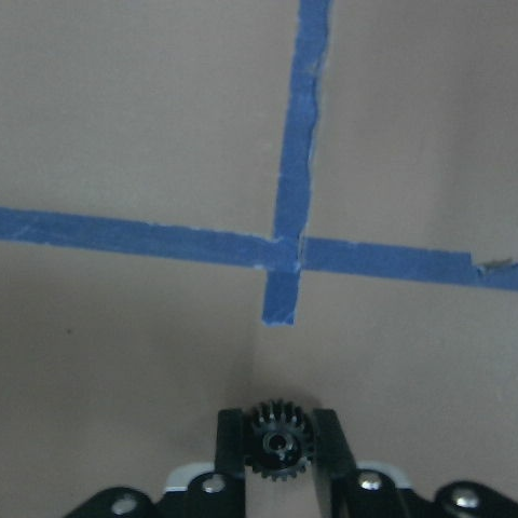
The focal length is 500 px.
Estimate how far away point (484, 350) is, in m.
0.153
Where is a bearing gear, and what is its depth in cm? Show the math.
Pixel: (280, 447)
Endpoints: (279, 400), (279, 478)
Size in pixels = 478 - 400 = 78 px
Real size ≈ 2.2 cm
Depth = focal length * real size / size in pixels = 500 * 2.2 / 78 = 14.1 cm
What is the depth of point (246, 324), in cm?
15.3
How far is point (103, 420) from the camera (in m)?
0.158
